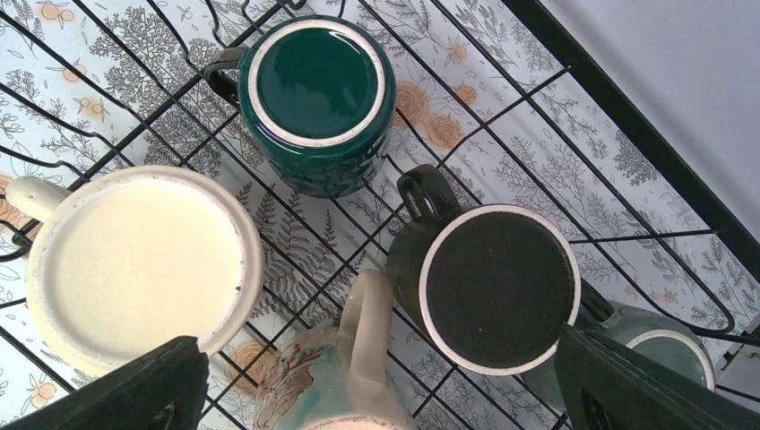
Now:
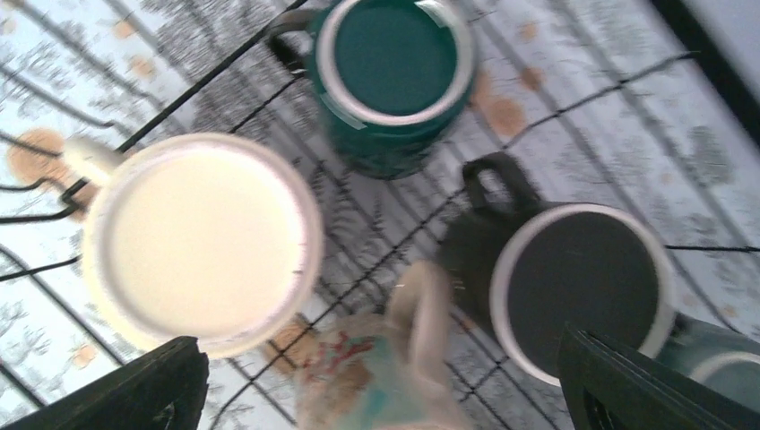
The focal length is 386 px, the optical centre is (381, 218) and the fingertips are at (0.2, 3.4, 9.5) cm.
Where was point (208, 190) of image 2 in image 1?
[148, 217]
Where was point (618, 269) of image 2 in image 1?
[529, 260]
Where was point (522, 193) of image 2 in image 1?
[444, 199]
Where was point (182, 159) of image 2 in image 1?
[123, 191]
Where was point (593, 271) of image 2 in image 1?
[507, 265]
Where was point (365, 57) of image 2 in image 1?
[289, 87]
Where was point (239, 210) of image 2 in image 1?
[179, 234]
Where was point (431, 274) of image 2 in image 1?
[374, 282]
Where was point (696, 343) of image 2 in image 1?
[619, 325]
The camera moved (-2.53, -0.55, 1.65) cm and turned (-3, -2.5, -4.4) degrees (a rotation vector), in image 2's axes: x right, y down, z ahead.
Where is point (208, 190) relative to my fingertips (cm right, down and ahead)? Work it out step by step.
Match in image 1: (148, 217)
Lens distortion: small
With the camera's turn undone = (148, 217) rotated by (3, 2.5, 4.4) degrees = (171, 180)
Parallax in x = 171 - 208 = -37 px
Pixels from centre = 171 - 381 = -210 px
Depth = (focal length × move right - pixels from centre × move ahead) / parallax = (386 × (-2.53) - (-210) × 1.65) / (-37) = (-976.58 - (-346.5)) / (-37) = -630.08 / (-37) = 17.0 cm
Right of the camera = (x - centre x) × depth / focal length = (208 - 381) × 17.0 / 386 = -7.6 cm
Down from the camera = (y - centre y) × depth / focal length = (190 - 218) × 17.0 / 386 = -1.2 cm
From the fingertips = (right, down, depth) - fingertips = (-7.6, -1.2, 17.0) - (0.2, 3.4, 9.5) = (-7.8, -4.6, 7.5) cm
Is that point where the fingertips would close? no
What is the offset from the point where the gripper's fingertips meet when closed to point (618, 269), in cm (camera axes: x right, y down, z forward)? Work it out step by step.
Match in image 1: (529, 260)
Lens distortion: small
With the camera's turn undone = (529, 260) rotated by (3, 2.5, 4.4) degrees = (545, 252)
Parallax in x = 545 - 618 = -73 px
Pixels from centre = 545 - 381 = 164 px
Depth = (focal length × move right - pixels from centre × move ahead) / parallax = (386 × (-2.53) - 164 × 1.65) / (-73) = (-976.58 - 270.6) / (-73) = -1247.18 / (-73) = 17.1 cm
Right of the camera = (x - centre x) × depth / focal length = (618 - 381) × 17.1 / 386 = 10.5 cm
Down from the camera = (y - centre y) × depth / focal length = (269 - 218) × 17.1 / 386 = 2.3 cm
From the fingertips = (right, down, depth) - fingertips = (10.5, 2.3, 17.1) - (0.2, 3.4, 9.5) = (10.3, -1.1, 7.6) cm
Is that point where the fingertips would close? no
